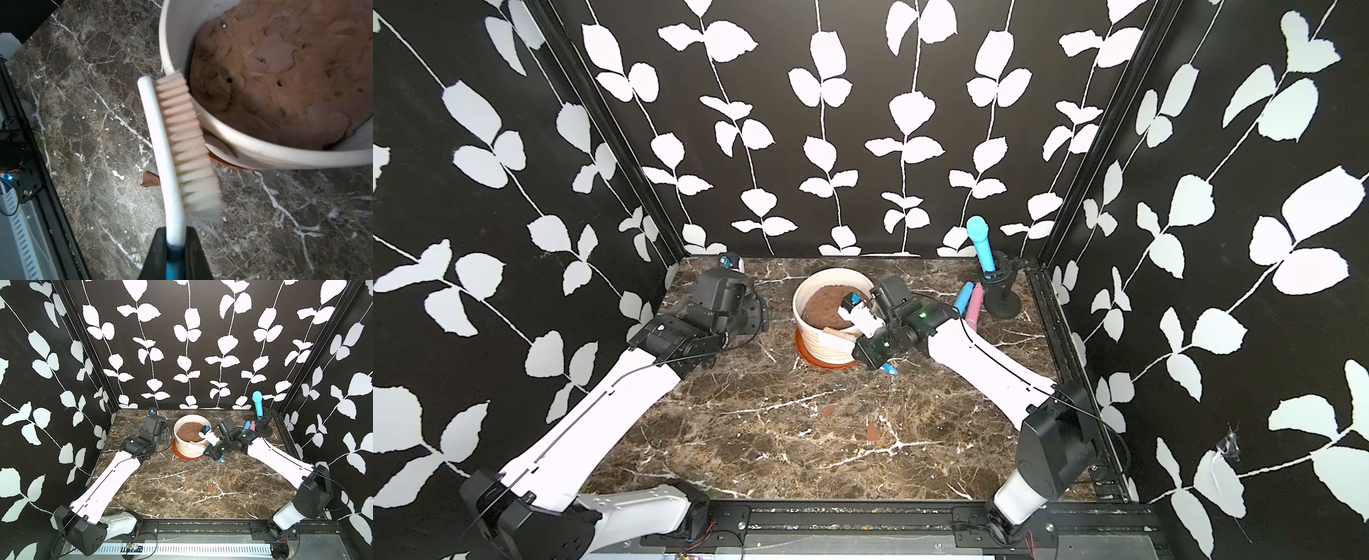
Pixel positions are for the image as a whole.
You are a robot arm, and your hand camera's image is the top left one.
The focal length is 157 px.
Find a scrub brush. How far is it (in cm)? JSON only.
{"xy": [165, 145], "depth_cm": 8.5}
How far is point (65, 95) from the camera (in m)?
0.372
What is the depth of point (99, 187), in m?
0.311
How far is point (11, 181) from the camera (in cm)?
35.9
